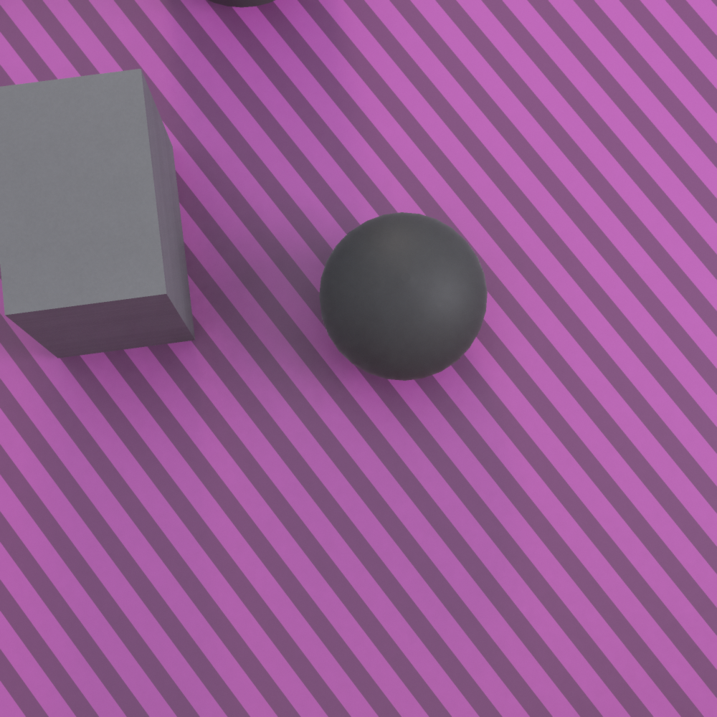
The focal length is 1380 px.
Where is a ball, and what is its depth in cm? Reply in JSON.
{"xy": [403, 296], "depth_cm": 33.1}
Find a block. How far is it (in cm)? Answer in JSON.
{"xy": [91, 216], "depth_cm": 32.0}
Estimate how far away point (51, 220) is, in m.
0.320
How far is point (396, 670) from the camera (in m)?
0.357
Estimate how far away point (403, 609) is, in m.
0.360
